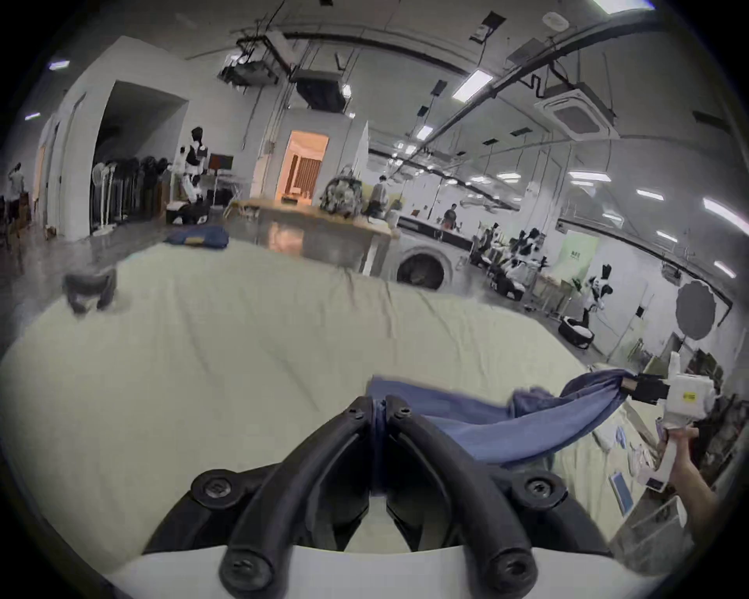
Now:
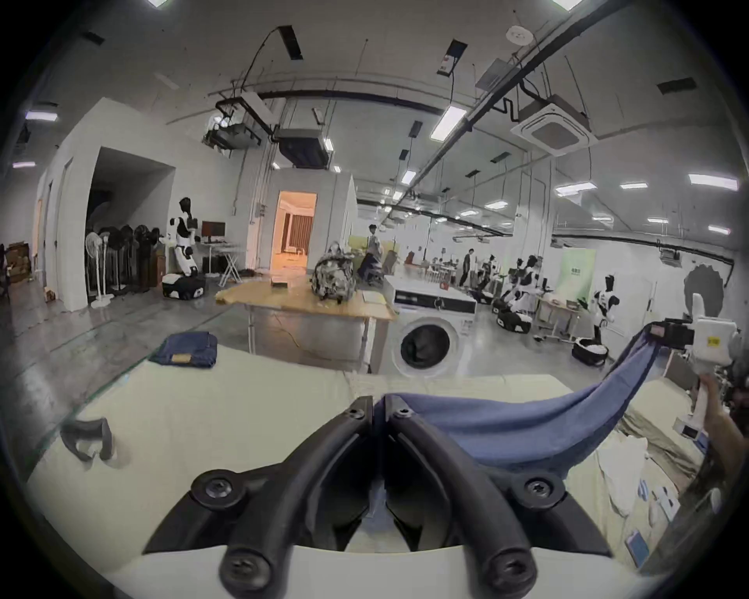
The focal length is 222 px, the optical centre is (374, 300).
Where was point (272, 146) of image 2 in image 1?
[289, 85]
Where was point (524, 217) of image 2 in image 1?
[534, 192]
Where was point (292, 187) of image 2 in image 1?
[305, 128]
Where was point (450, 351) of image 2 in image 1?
[444, 282]
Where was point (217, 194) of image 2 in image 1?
[227, 129]
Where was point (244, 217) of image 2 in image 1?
[252, 153]
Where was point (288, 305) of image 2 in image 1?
[297, 211]
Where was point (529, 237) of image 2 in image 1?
[536, 214]
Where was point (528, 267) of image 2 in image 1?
[529, 238]
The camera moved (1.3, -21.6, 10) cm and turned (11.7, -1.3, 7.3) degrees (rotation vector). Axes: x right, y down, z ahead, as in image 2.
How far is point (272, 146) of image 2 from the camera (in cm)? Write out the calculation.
Same point in image 1: (289, 85)
Lens distortion: too large to triangulate
Depth ≈ 473.5 cm
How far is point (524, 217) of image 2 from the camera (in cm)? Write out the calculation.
Same point in image 1: (534, 192)
Lens distortion: too large to triangulate
Depth ≈ 545.9 cm
